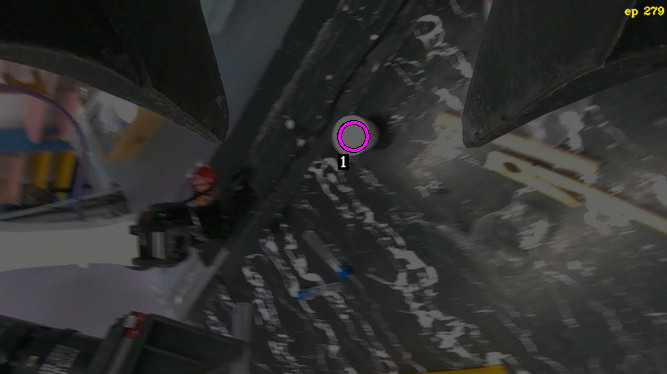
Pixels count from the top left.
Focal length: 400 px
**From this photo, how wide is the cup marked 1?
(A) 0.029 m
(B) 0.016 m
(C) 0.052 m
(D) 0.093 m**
(C) 0.052 m

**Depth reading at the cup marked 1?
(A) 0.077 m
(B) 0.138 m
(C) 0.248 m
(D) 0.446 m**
(D) 0.446 m

